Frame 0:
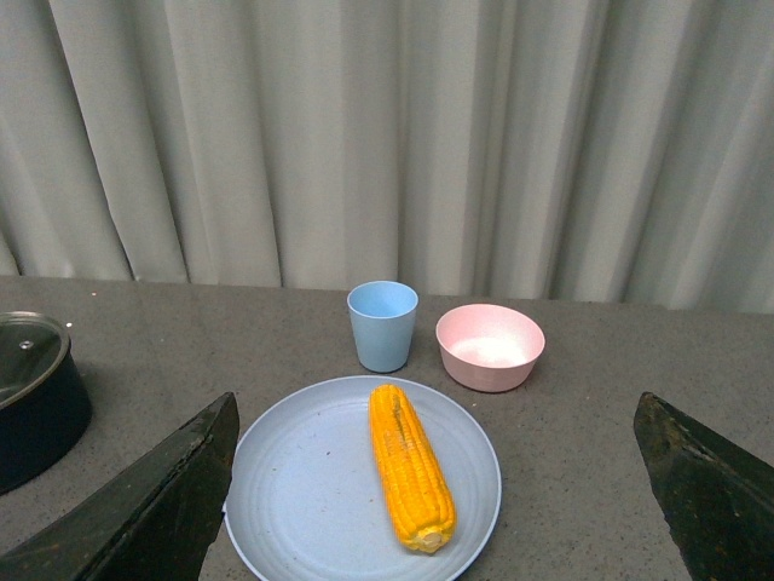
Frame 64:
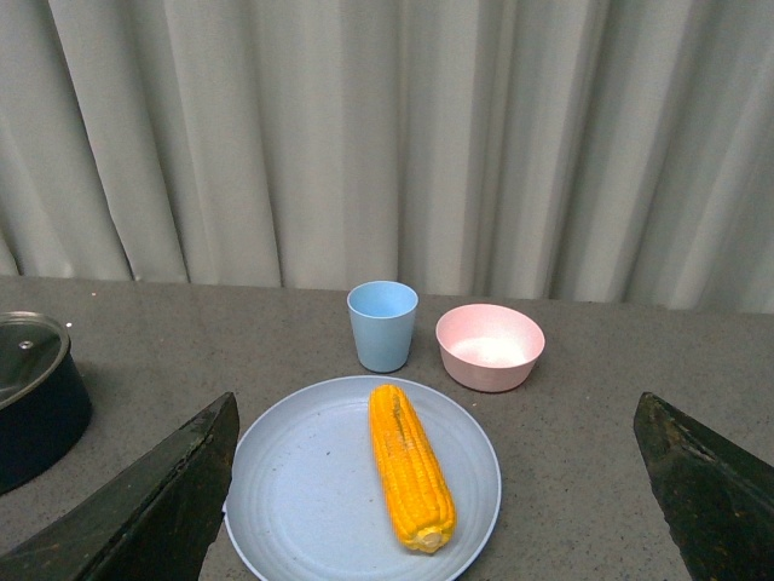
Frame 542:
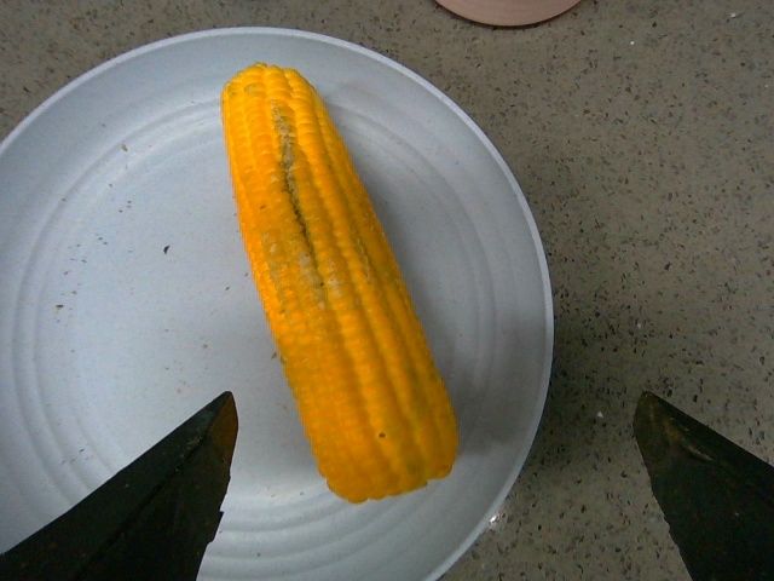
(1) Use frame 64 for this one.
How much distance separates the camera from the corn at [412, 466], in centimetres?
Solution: 37.3cm
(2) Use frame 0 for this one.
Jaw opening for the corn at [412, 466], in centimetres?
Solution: 4.8cm
